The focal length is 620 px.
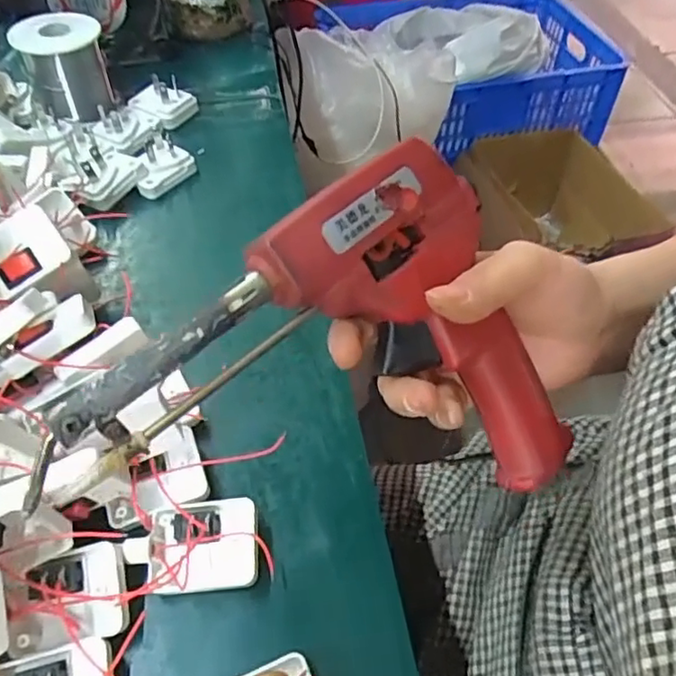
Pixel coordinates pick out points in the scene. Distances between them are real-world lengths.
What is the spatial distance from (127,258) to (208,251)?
0.053m

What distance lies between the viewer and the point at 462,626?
1.255 ft

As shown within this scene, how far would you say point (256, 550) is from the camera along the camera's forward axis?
28.4cm

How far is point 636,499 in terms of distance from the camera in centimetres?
19.7

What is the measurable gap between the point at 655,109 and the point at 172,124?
6.772 ft

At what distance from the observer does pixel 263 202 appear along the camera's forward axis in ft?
1.509

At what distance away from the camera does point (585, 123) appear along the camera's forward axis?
1332 mm

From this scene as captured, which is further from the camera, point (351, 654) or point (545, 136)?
point (545, 136)

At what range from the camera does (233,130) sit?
1.686 ft

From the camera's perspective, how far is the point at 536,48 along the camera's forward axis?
1.235 meters

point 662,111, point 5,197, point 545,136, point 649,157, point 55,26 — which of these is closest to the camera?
point 5,197

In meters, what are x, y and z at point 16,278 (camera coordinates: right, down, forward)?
(-0.169, -0.031, 0.333)

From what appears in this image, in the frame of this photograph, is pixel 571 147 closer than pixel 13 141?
No

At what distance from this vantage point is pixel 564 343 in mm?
273

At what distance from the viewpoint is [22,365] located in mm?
308

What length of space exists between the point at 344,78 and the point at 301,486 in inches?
26.92

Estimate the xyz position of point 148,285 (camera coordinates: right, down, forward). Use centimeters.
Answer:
(-12.1, -3.4, 40.2)

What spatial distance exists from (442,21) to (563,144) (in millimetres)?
402

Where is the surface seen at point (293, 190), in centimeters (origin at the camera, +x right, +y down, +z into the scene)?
(-3.3, -11.0, 46.3)

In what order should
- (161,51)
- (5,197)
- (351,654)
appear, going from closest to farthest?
(351,654) → (5,197) → (161,51)

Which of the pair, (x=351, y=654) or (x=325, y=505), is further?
(x=325, y=505)

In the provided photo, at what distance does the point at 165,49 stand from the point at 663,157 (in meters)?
1.504

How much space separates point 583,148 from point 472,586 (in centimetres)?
124.5
